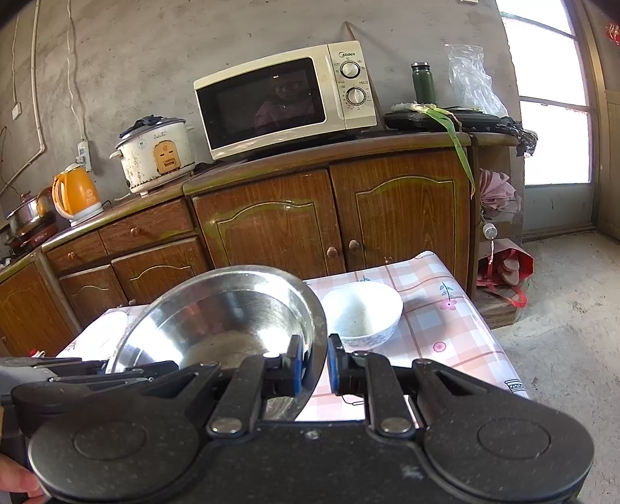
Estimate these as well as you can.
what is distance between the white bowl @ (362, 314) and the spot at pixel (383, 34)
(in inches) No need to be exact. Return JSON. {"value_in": 44}
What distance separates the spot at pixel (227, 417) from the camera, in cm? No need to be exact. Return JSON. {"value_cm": 6}
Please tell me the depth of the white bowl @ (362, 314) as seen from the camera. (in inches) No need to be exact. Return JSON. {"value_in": 19}
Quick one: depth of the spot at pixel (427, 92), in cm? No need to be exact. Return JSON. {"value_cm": 75}
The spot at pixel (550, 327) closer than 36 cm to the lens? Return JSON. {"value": false}
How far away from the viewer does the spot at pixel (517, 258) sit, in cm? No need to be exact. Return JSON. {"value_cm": 93}
